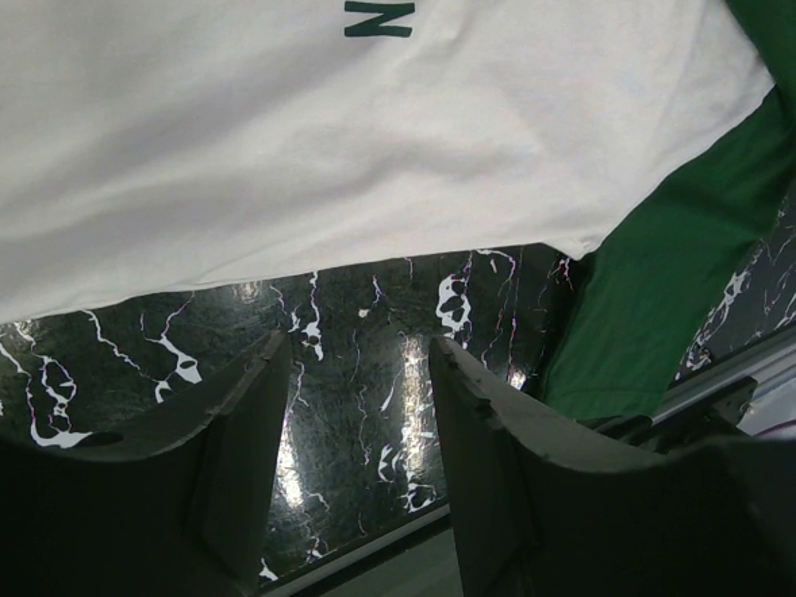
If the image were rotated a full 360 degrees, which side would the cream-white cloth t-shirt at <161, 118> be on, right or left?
Left

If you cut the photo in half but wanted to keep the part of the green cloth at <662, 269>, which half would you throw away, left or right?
Left

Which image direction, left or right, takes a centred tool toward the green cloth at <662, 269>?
Right

